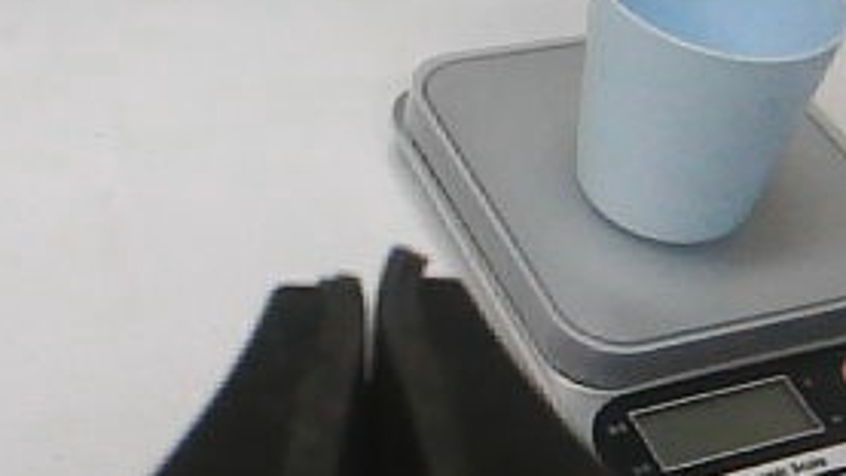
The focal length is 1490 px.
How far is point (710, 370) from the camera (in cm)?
44.9
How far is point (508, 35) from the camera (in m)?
0.622
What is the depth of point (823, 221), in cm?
48.7
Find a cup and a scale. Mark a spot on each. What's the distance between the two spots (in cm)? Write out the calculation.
Cup: at (679, 102), depth ~ 42.6 cm
Scale: at (780, 382), depth ~ 44.8 cm
Gap across the image ~ 9.1 cm
Depth gap = 44.8 - 42.6 = 2.2 cm
Total distance = sqrt(gap across the image**2 + depth gap**2) = sqrt(9.1**2 + 2.2**2) = 9.4 cm
